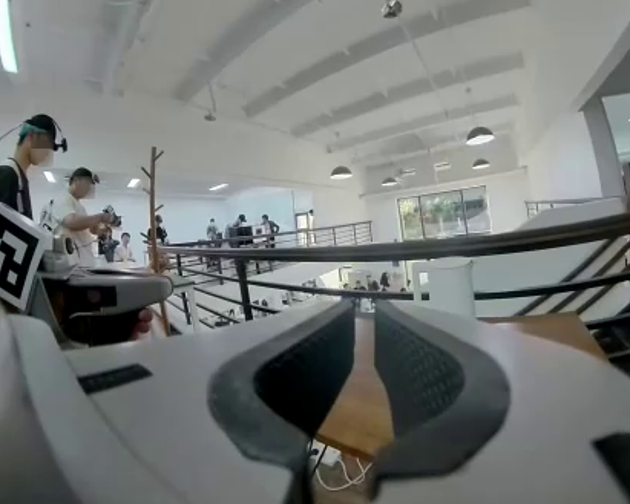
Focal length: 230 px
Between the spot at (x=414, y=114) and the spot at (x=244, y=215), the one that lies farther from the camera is the spot at (x=244, y=215).
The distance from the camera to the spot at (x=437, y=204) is 19.2 feet.
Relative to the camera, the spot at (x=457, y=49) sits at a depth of 7.7 feet.
